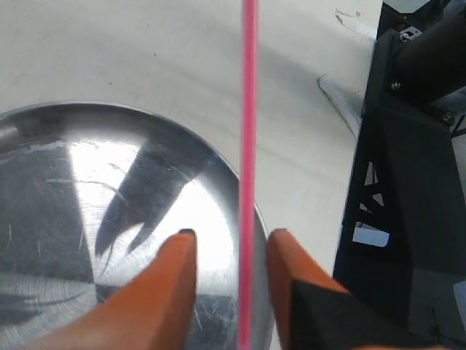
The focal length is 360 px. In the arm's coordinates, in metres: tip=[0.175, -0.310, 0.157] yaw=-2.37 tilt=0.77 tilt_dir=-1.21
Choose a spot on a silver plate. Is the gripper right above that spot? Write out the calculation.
Silver plate: at (103, 180)
Spot straight below the gripper: (153, 269)
Gap right in the picture ≈ -0.041 m
Gap up in the picture ≈ 0.062 m
Picture right, in the arm's axes = (cos(yaw), sin(yaw)) = (cos(-2.37), sin(-2.37)) = (-0.717, -0.697)
Picture up, in the arm's axes = (-sin(yaw), cos(yaw)) = (0.697, -0.717)
Move = gap right · picture right + gap up · picture up = -0.041 · (-0.717, -0.697) + 0.062 · (0.697, -0.717) = (0.073, -0.016) m
Target = tip + move = (0.175, -0.310) + (0.073, -0.016) = (0.248, -0.326) m
Length of the move = √(0.073² + (-0.016)²) = 0.075 m
Lined up (within 0.02 m)? 0.075 ≥ 0.02, so no
